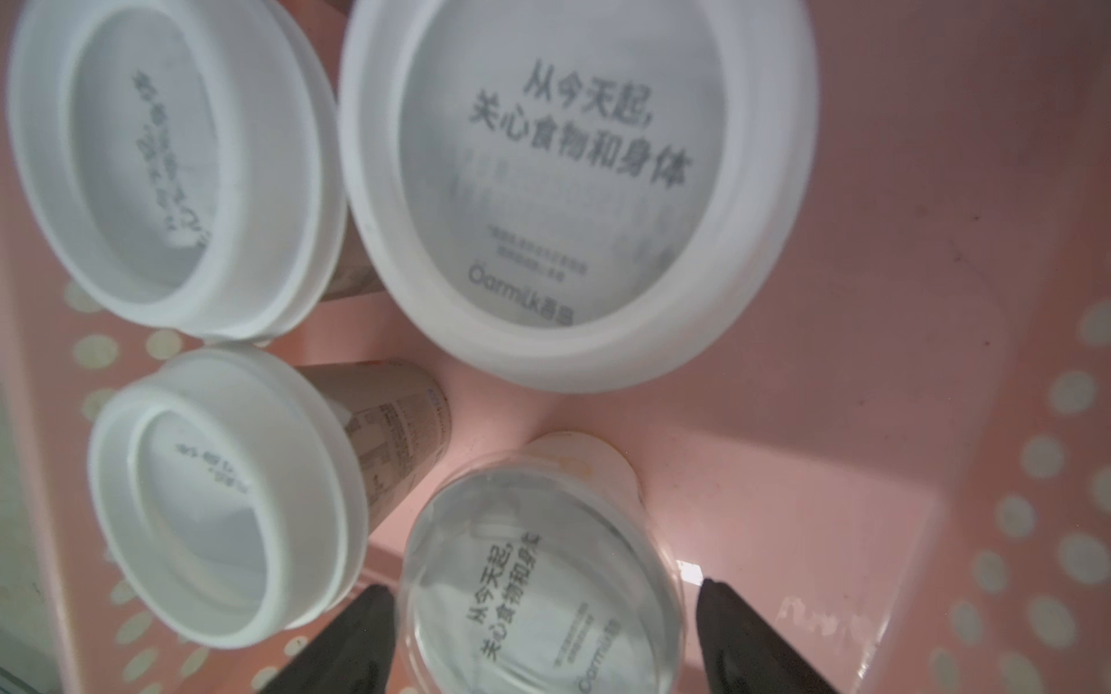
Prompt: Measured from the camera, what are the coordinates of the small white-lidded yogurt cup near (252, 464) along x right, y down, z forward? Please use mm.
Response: -59, 18, 77

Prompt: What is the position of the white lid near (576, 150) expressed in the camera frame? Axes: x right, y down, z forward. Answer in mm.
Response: 4, -28, 54

